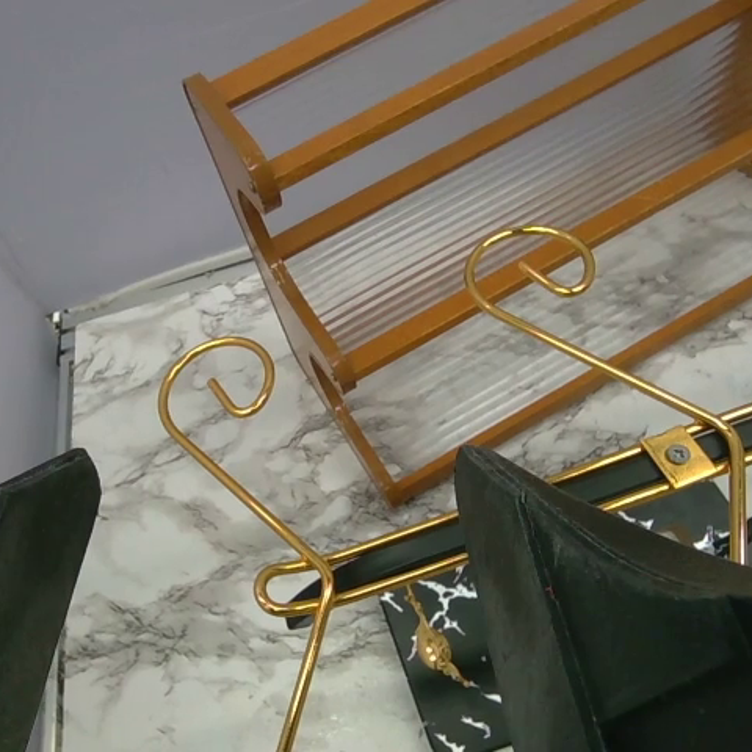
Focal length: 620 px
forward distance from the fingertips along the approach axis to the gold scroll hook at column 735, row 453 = 3.0 cm
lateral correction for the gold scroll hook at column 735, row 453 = right
